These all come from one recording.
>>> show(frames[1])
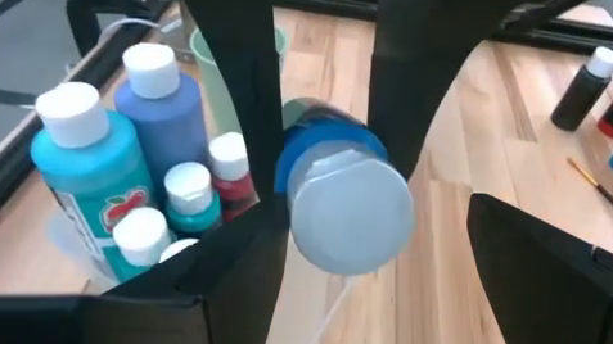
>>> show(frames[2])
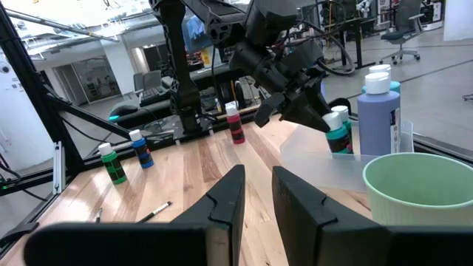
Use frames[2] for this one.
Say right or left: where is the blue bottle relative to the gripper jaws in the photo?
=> Right
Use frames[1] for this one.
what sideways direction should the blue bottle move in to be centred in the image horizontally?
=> Right
